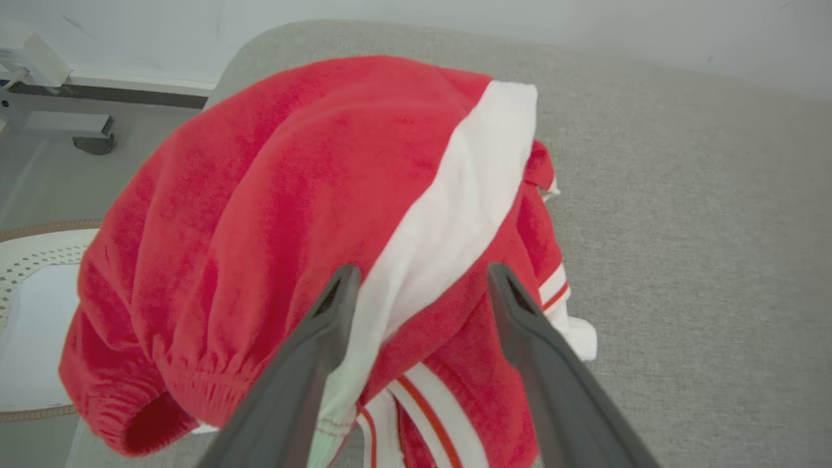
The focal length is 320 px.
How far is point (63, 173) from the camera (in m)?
0.56
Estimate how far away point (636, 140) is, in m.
0.23
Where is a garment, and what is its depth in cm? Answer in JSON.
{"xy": [368, 164], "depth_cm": 11.6}
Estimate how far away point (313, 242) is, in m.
0.11
